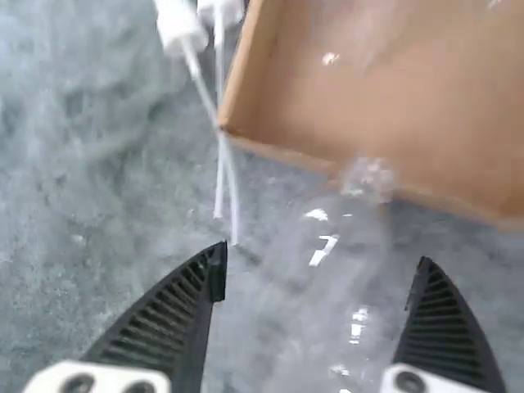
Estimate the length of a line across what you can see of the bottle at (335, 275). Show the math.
Physical size: about 7.1 cm
Endpoints: (260, 274), (392, 276)
Apparent size = sqrt((392 - 260)^2 + (276 - 274)^2) = 132 px
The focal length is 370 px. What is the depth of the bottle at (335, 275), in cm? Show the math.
Distance from the camera = focal length * physical size / apparent size = 370 * 7.1 / 132 = 19.9 cm
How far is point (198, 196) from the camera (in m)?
0.207
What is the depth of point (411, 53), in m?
0.205
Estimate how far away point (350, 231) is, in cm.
19.9
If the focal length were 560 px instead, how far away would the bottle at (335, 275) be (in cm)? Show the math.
Distance from the camera = focal length * physical size / apparent size = 560 * 7.1 / 132 = 30.1 cm
